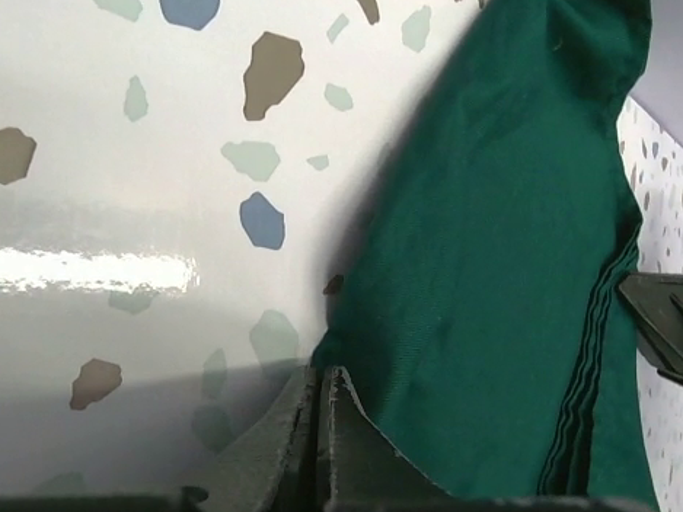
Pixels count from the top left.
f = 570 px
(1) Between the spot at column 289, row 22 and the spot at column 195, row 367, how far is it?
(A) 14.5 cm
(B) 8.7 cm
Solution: (B)
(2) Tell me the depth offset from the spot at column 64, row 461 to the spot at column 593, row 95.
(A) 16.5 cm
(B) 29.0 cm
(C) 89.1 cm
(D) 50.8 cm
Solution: (A)
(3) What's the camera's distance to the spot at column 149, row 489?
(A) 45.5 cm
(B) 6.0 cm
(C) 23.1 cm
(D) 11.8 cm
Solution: (D)
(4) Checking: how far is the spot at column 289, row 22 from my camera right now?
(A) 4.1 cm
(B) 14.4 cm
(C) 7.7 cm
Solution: (B)
